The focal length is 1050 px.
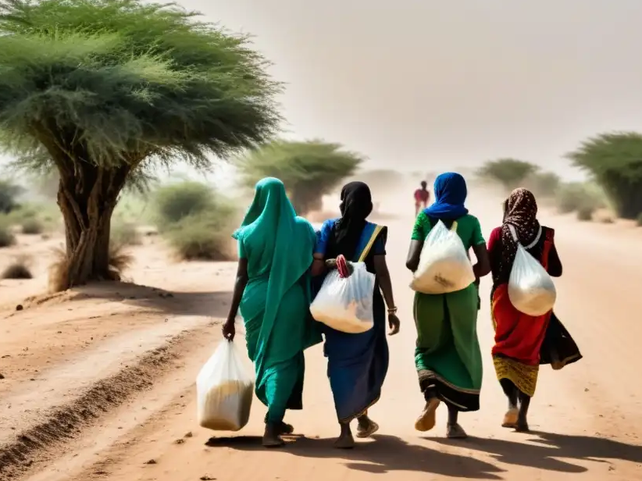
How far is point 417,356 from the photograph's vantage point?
7839 millimetres

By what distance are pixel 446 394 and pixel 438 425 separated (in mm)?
831

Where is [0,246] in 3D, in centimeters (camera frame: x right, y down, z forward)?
(-1056, 19, 3478)

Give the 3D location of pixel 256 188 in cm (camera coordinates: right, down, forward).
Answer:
(-46, -37, 760)

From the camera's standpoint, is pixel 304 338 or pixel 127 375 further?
pixel 127 375

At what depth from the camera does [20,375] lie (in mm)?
10127

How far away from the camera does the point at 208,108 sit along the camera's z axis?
1792 cm

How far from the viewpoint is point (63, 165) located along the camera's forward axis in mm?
18207

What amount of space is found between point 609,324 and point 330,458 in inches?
314

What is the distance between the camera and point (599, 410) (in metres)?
9.10

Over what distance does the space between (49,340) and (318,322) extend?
553 cm

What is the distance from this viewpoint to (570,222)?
132 ft

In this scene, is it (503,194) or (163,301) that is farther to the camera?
(503,194)

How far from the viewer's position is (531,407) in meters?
9.18

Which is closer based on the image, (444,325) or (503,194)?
(444,325)

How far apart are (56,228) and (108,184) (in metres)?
27.1

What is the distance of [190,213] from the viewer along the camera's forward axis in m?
40.8

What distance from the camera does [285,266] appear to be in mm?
7387

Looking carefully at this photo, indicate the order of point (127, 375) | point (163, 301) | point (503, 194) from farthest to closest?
point (503, 194)
point (163, 301)
point (127, 375)

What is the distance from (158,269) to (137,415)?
15.9 m

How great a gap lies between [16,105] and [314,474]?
36.9 feet

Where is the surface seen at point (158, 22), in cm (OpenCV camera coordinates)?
(-292, -391, 1893)

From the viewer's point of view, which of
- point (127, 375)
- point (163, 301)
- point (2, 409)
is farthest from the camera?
point (163, 301)
